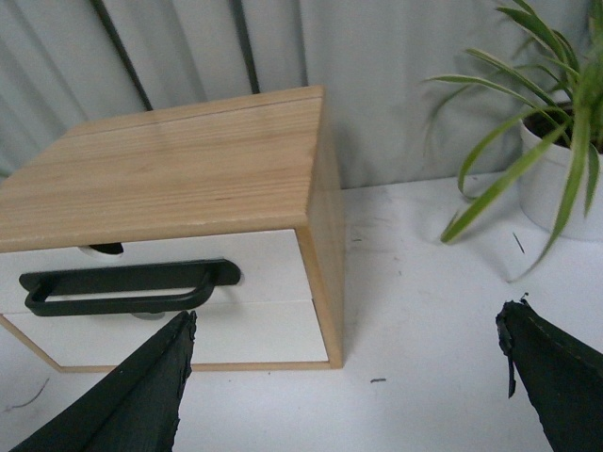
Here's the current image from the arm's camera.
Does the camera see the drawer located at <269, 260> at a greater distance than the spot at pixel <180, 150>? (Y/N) N
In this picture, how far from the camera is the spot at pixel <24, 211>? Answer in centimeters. 34.1 cm
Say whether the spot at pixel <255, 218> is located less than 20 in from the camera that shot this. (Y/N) Y
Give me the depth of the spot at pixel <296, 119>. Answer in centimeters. 39.8 cm
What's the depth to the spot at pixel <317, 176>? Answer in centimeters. 32.1 cm
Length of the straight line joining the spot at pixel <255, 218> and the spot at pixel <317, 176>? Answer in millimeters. 82 mm
